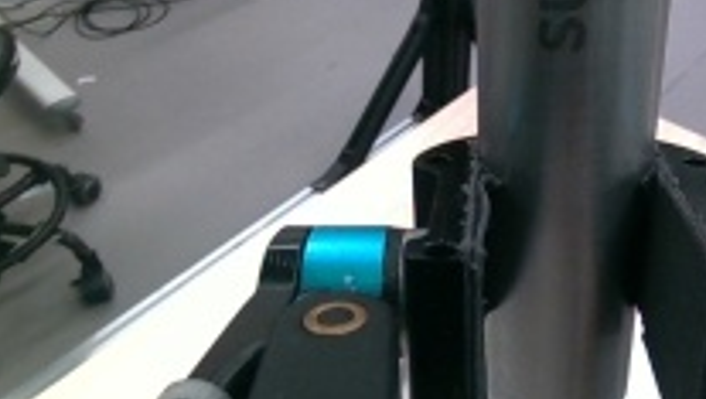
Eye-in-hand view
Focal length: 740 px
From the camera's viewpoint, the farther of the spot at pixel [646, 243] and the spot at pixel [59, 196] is the spot at pixel [59, 196].
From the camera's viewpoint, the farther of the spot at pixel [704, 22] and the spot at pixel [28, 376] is the spot at pixel [704, 22].
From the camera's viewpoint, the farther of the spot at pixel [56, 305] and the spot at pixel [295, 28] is the spot at pixel [295, 28].
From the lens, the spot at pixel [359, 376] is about 0.2 ft away.
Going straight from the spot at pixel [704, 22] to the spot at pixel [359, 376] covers 7.4 ft.
